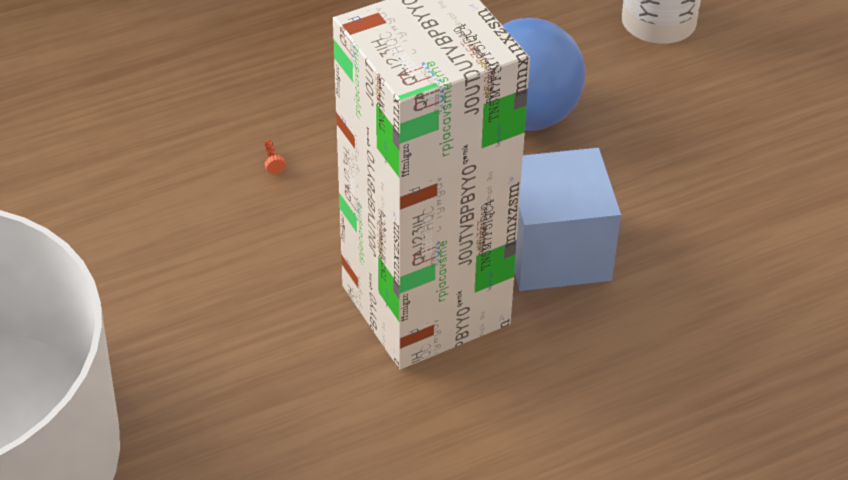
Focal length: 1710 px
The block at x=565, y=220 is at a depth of 908 mm.
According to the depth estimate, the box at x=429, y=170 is 806 mm from the camera.
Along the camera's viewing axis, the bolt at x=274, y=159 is 996 mm out.
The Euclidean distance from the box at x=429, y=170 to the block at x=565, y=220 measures 127 mm.
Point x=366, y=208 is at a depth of 859 mm.
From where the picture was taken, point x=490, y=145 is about 816 mm away.
